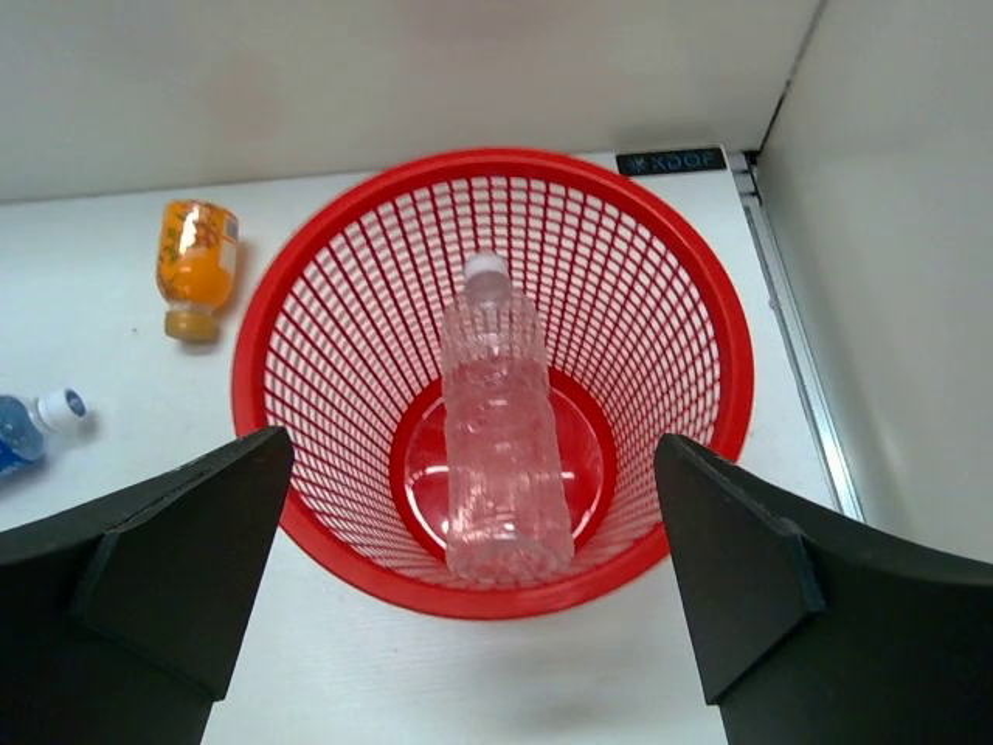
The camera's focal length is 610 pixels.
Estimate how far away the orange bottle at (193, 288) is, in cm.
54.0
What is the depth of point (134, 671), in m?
0.088
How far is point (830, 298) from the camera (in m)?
0.550
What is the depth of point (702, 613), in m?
0.117
